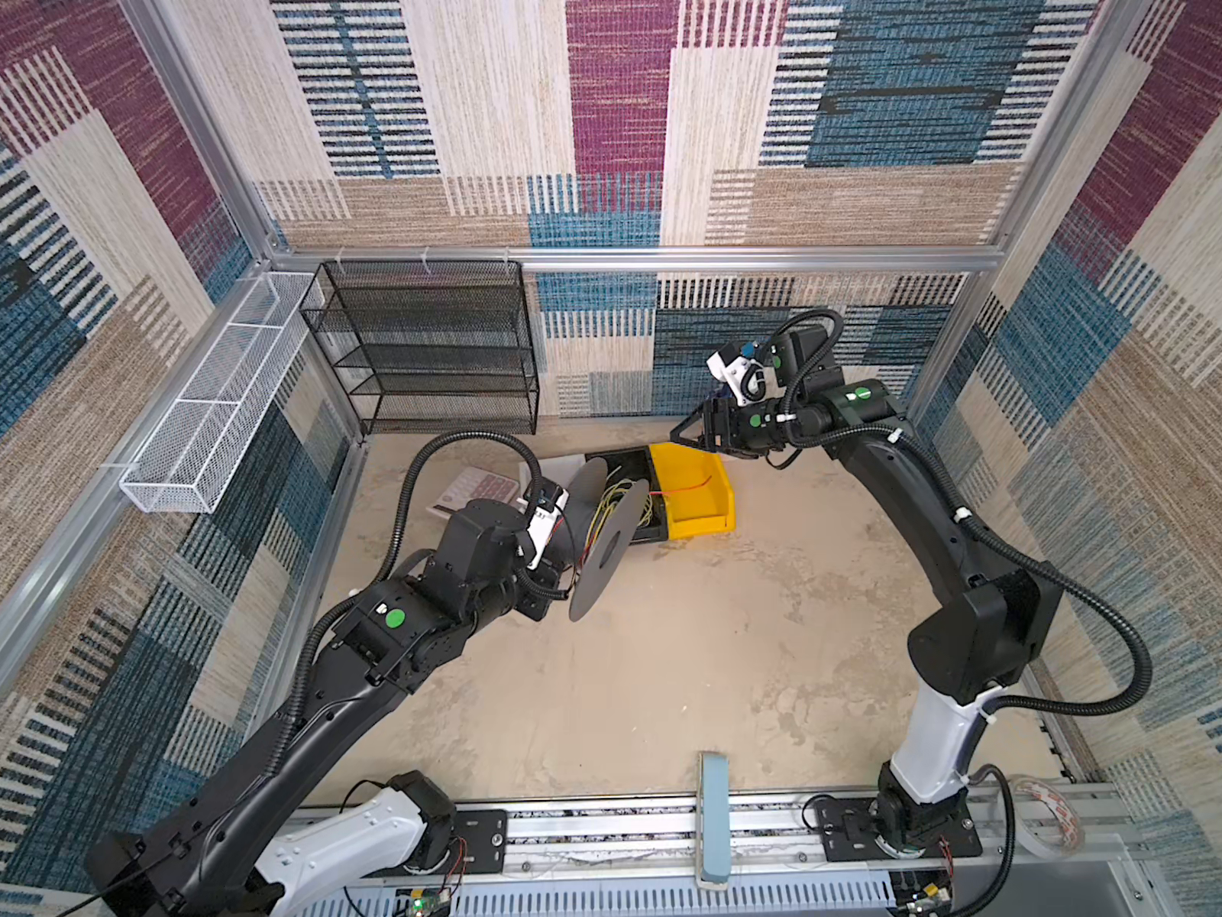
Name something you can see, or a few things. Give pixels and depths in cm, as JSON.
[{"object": "black mesh shelf rack", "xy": [425, 340], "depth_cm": 112.2}, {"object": "aluminium base rail", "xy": [581, 843], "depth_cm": 75.6}, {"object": "white wire mesh basket", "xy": [188, 461], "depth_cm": 71.5}]
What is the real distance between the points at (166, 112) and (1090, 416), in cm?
131.2
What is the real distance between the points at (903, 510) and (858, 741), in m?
0.451
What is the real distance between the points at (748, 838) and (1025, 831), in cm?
33.7
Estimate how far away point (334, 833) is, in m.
0.543
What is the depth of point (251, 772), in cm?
40.2
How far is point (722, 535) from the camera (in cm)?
104.4
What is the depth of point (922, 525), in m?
0.532
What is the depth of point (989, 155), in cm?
88.6
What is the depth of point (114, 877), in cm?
37.1
